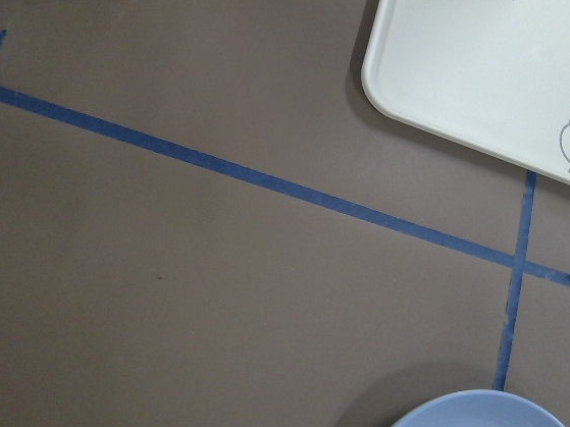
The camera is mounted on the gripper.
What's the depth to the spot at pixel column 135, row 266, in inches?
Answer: ~11.9 in.
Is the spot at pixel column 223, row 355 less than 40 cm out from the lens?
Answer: Yes.
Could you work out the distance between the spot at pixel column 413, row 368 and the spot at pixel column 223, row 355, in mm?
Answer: ~132 mm.
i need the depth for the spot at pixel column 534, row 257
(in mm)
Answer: ~364 mm.
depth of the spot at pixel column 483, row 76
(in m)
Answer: ~0.377 m.
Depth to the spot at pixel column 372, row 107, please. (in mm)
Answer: ~354 mm.
